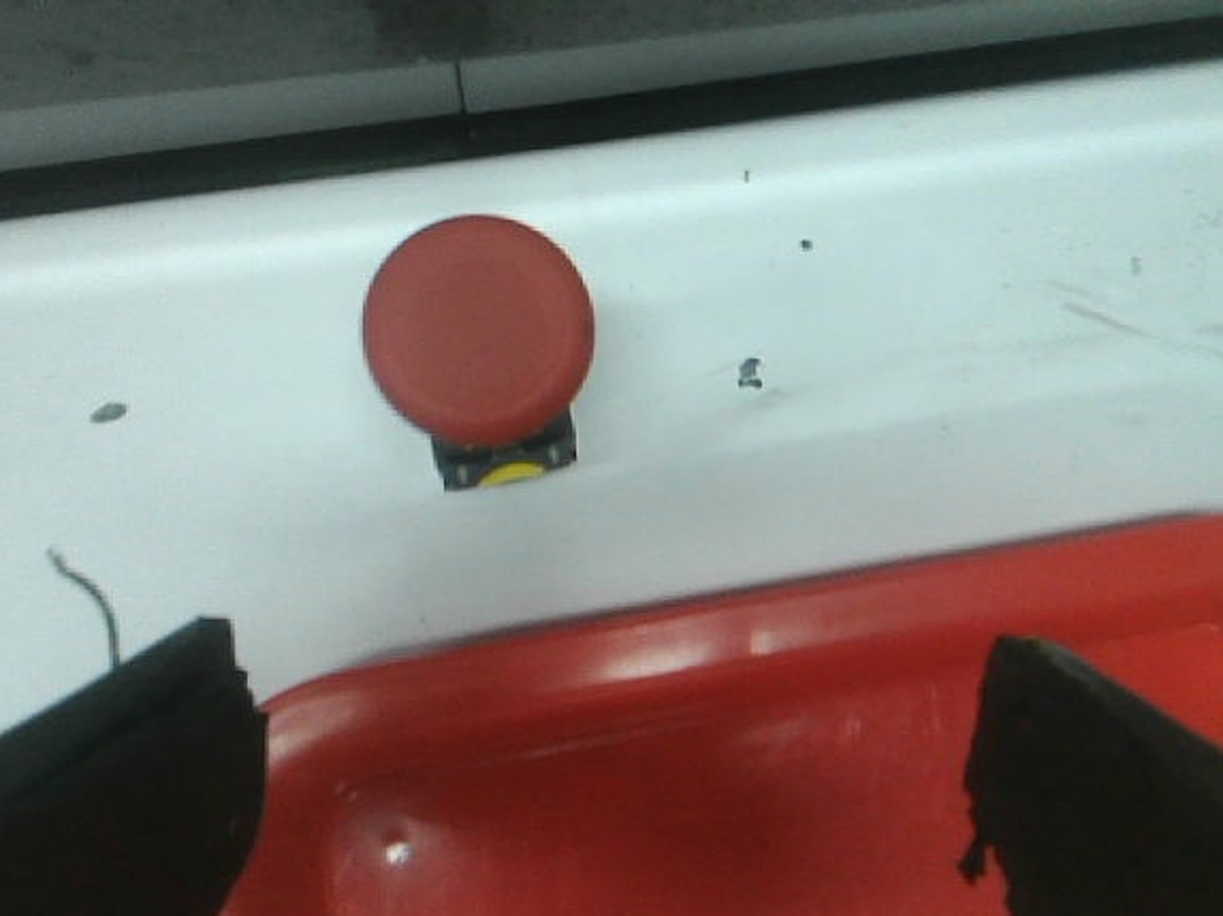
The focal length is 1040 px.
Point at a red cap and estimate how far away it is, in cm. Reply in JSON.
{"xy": [477, 327], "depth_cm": 18.0}
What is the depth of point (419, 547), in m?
0.240
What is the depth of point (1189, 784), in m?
0.072
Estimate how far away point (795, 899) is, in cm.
23.4
